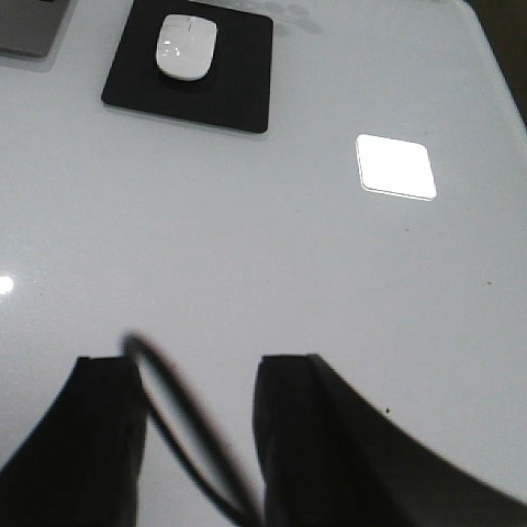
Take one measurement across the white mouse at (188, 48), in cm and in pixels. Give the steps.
Actual size ≈ 5.8 cm
Edges: (157, 43), (213, 52)
Apparent size = √((213 - 157)² + (52 - 43)²) = 57 px
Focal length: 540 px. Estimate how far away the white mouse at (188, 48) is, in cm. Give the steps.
Distance = focal length · actual size / apparent size = 540 · 5.8 / 57 = 54.9 cm
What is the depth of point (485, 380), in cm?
40.1
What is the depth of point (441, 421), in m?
0.378
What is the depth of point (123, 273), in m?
0.411
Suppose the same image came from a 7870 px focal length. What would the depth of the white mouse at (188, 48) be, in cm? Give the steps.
Distance = focal length · actual size / apparent size = 7870 · 5.8 / 57 = 800.8 cm
